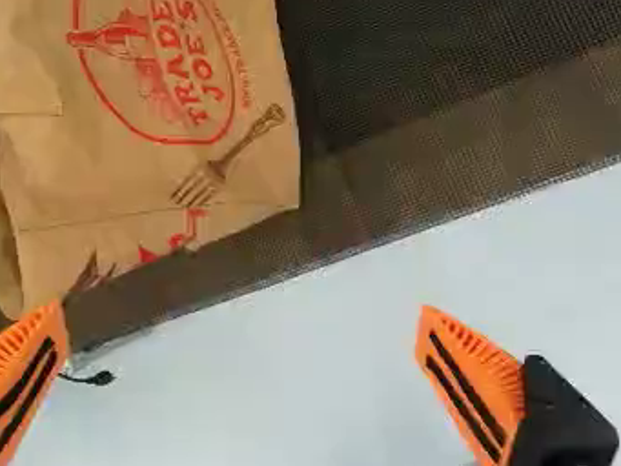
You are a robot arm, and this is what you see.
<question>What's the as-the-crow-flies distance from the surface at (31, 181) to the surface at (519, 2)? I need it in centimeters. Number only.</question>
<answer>52</answer>
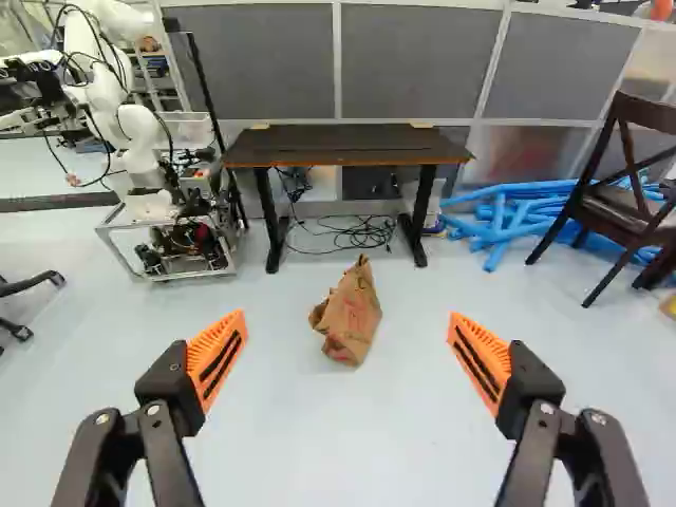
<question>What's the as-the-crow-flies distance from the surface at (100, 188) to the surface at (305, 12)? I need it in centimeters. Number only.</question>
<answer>245</answer>
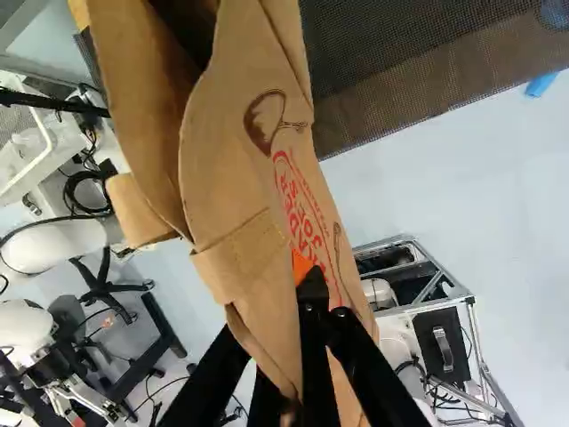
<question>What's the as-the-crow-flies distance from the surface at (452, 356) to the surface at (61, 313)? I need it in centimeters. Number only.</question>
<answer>184</answer>
